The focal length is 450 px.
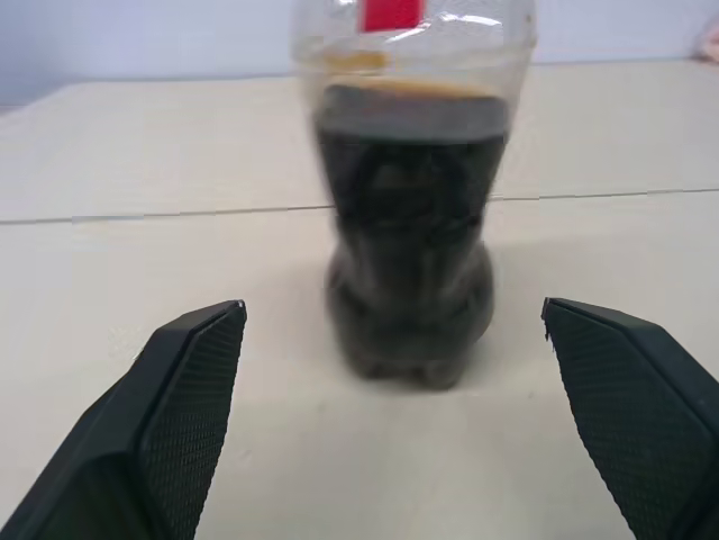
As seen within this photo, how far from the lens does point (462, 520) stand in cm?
11.4

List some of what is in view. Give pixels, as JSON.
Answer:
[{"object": "dark brown cola-like drink", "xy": [406, 243]}]

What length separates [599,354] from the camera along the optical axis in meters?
0.081

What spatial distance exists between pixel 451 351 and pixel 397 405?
26mm

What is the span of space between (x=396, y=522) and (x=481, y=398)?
0.050 meters

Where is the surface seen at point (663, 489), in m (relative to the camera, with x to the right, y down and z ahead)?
(0.044, 0.032, 0.064)

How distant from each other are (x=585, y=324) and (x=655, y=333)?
0.043ft

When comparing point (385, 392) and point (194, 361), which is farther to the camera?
point (385, 392)

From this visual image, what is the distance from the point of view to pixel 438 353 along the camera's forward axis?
0.465 ft

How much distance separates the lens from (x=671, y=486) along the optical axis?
0.204ft

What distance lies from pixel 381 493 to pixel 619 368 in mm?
77

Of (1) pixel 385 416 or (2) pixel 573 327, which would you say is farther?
(1) pixel 385 416

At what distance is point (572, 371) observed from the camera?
0.091 meters

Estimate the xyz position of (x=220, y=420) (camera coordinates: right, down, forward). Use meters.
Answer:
(-0.026, 0.028, 0.082)

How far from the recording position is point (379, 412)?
0.481ft

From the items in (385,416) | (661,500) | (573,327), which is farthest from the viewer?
(385,416)

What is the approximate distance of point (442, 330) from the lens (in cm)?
13.9

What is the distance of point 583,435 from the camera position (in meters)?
0.086
